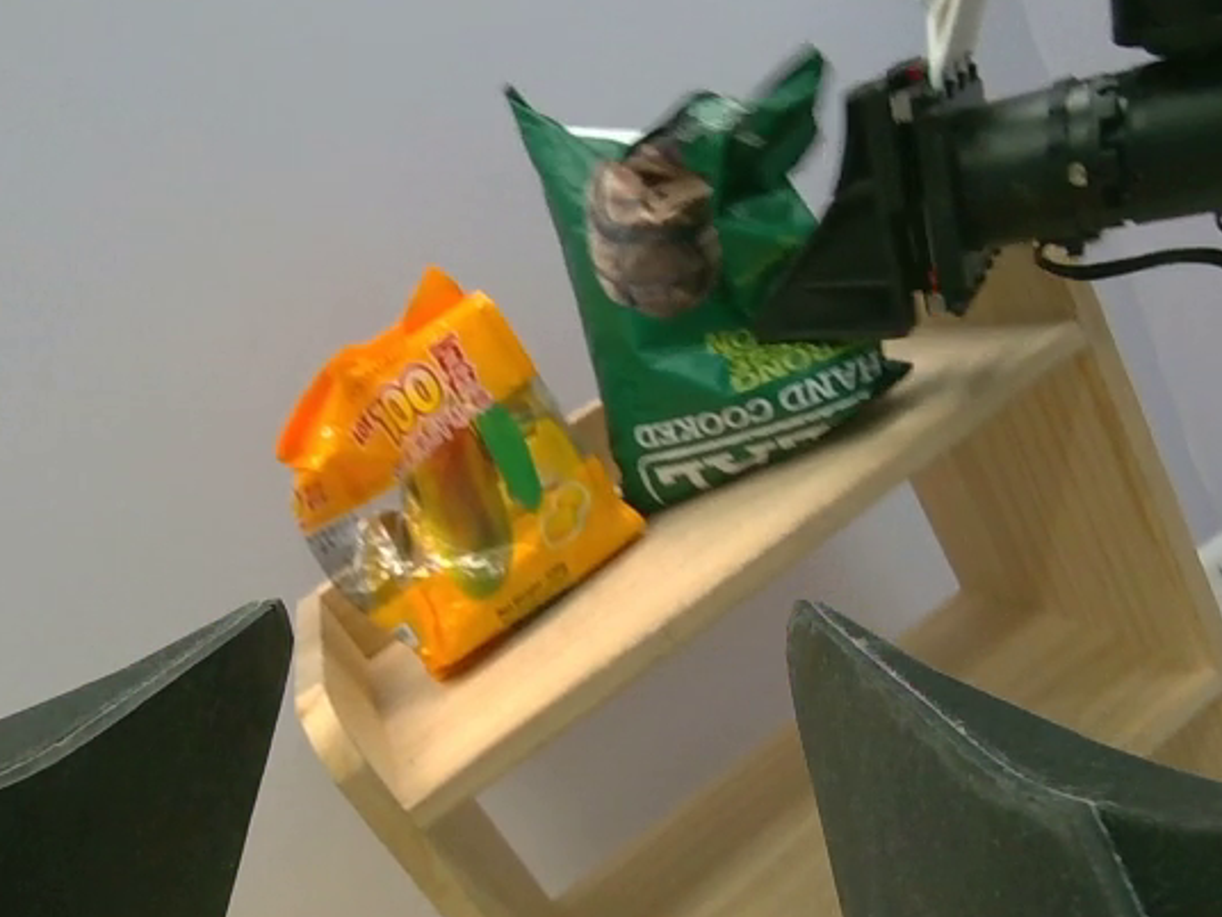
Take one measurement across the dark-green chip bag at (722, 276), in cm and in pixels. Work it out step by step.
Actual size ≈ 16.9 cm
Edge pixels: (675, 112), (777, 462)
Size in pixels = √((777 - 675)² + (462 - 112)²) = 365 px
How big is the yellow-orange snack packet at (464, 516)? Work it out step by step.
Actual size ≈ 15.5 cm
Edge pixels: (347, 350), (532, 613)
Size in pixels = √((532 - 347)² + (613 - 350)²) = 322 px
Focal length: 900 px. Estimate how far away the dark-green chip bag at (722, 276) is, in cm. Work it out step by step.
Distance = focal length · actual size / size in pixels = 900 · 16.9 / 365 = 41.7 cm
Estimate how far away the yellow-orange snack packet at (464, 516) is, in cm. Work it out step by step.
Distance = focal length · actual size / size in pixels = 900 · 15.5 / 322 = 43.3 cm
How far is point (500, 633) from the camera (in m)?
0.454
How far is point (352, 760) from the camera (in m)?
0.347
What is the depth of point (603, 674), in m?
0.370
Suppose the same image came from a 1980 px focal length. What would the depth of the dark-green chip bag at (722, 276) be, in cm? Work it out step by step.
Distance = focal length · actual size / size in pixels = 1980 · 16.9 / 365 = 91.7 cm
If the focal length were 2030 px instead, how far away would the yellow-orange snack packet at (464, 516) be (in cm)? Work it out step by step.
Distance = focal length · actual size / size in pixels = 2030 · 15.5 / 322 = 97.7 cm
